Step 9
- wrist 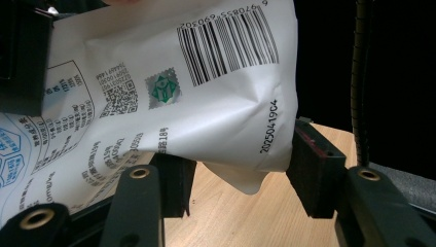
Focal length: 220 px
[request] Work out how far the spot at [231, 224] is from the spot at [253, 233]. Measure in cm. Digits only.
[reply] 2.3
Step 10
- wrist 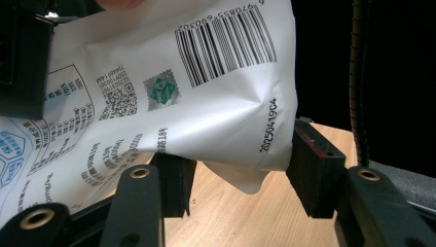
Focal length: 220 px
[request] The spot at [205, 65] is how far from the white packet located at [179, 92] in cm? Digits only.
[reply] 1.5
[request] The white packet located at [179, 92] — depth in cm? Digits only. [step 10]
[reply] 8.5
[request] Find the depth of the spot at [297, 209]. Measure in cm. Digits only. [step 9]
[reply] 24.1
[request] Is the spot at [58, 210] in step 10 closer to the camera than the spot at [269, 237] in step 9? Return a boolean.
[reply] True
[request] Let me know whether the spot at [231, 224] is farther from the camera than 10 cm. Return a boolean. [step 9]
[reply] True
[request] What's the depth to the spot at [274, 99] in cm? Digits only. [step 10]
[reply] 7.3
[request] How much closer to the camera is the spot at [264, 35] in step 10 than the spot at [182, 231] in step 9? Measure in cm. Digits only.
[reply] 14.6
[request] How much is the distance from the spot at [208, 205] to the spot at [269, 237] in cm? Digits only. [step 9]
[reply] 7.2
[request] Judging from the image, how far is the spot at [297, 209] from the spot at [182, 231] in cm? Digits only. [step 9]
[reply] 12.4
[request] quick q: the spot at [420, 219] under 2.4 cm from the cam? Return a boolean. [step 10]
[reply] False
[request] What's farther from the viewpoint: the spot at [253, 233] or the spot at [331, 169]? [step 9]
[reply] spot at [253, 233]
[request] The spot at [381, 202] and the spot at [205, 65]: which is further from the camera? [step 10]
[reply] spot at [205, 65]
